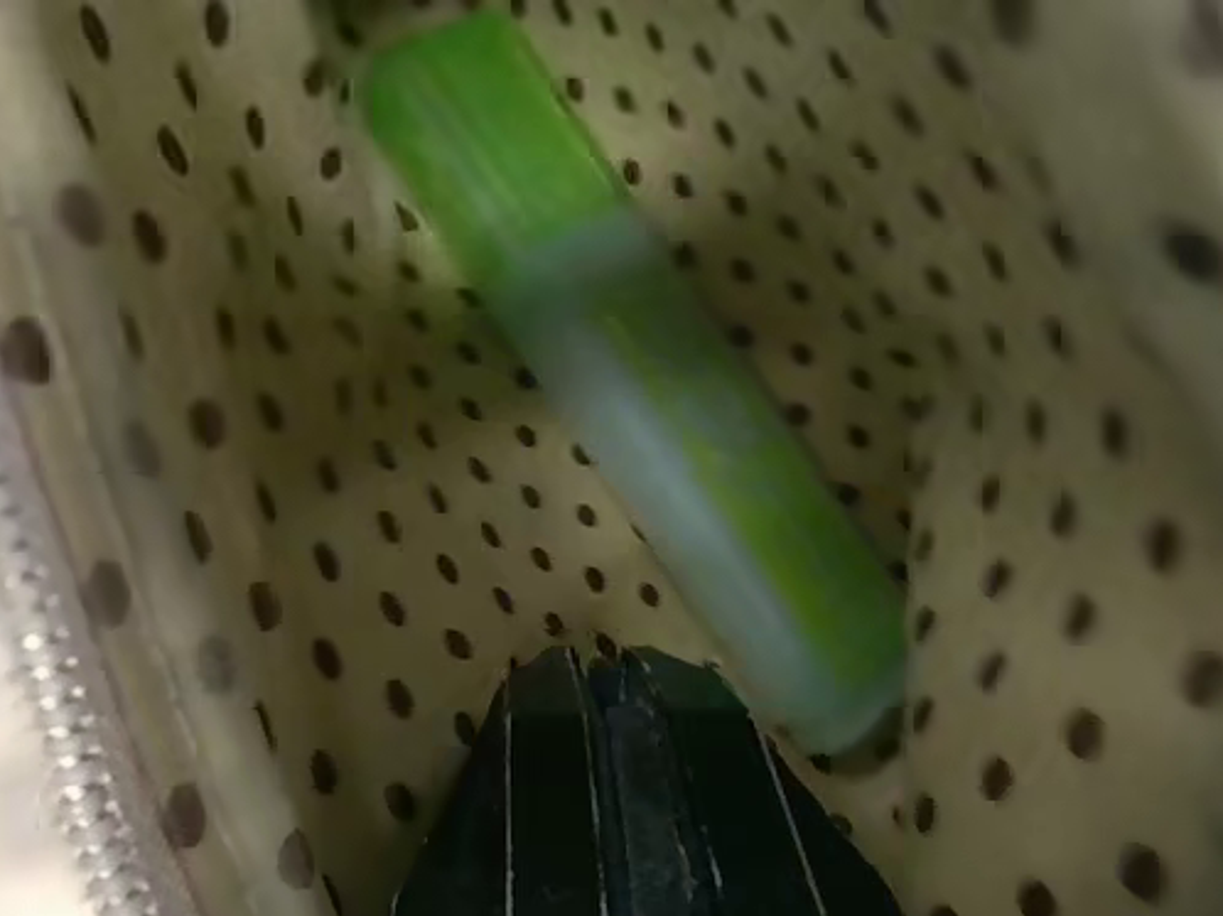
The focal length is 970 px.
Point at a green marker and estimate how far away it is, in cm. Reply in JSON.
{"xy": [536, 219], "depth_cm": 11.8}
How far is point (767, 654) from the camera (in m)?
0.12
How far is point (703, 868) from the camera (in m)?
0.06
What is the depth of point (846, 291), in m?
0.11
